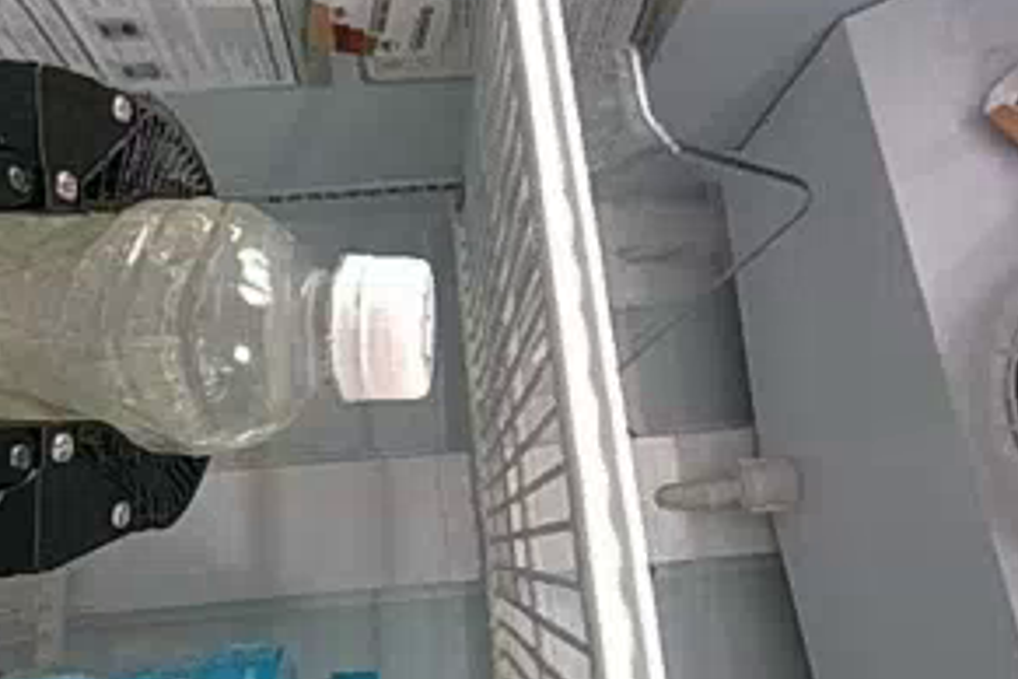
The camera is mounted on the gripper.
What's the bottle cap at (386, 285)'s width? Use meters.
0.018 meters
